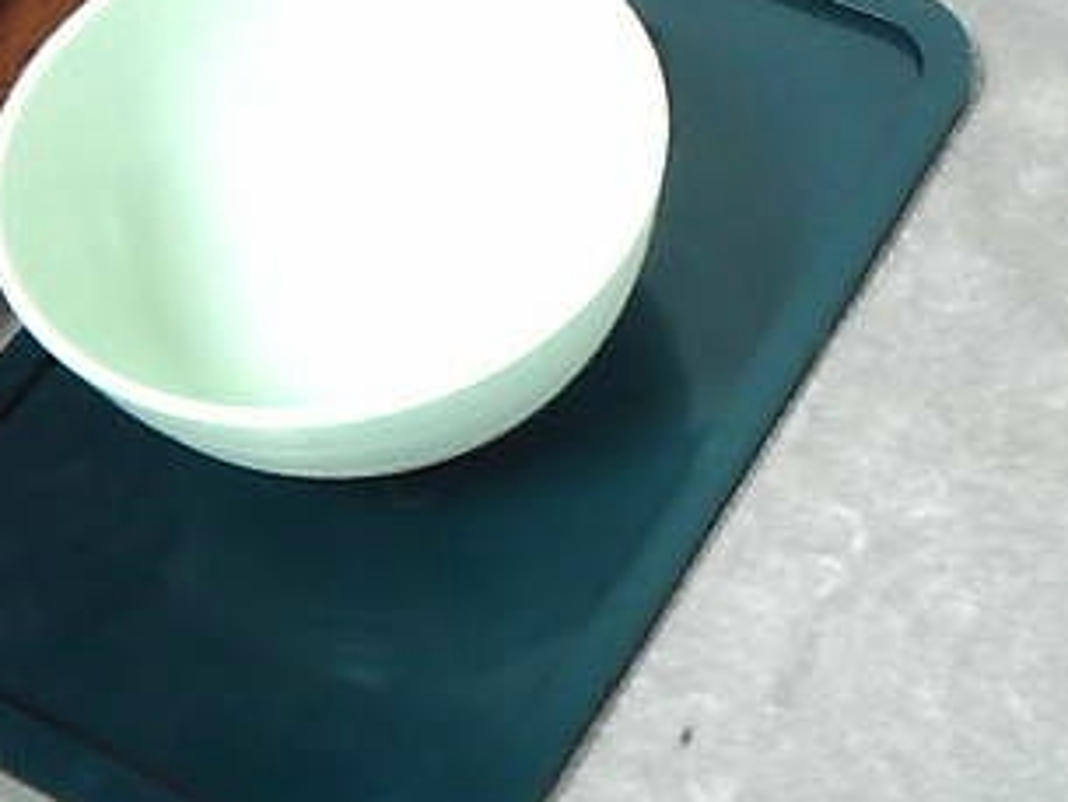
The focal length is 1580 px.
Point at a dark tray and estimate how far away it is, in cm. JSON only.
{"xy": [393, 698], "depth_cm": 32.2}
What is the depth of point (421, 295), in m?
0.36
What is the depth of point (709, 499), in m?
0.34
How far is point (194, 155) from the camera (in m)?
0.35
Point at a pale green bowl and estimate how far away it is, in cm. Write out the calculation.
Location: (323, 169)
Endpoints: (54, 35), (618, 317)
Size in the image = √((618 - 54)² + (317 - 35)²) = 631 px
True size ≈ 12.9 cm
Depth = focal length × true size / size in the image = 1580 × 12.9 / 631 = 32.3 cm
